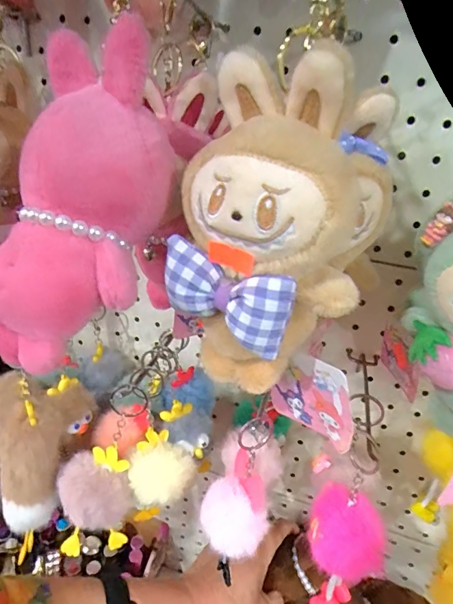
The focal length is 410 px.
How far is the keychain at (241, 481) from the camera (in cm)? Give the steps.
Edge pixels: (259, 416), (230, 559)
True size ≈ 11.1 cm
Size in the image = √((259 − 230)² + (559 − 416)²) = 146 px
Depth = focal length × true size / size in the image = 410 × 11.1 / 146 = 31.2 cm
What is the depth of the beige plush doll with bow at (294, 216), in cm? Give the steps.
Edge pixels: (328, 39), (234, 386)
True size ≈ 16.8 cm
Size in the image = √((328 − 234)² + (386 − 39)²) = 360 px
Depth = focal length × true size / size in the image = 410 × 16.8 / 360 = 19.1 cm
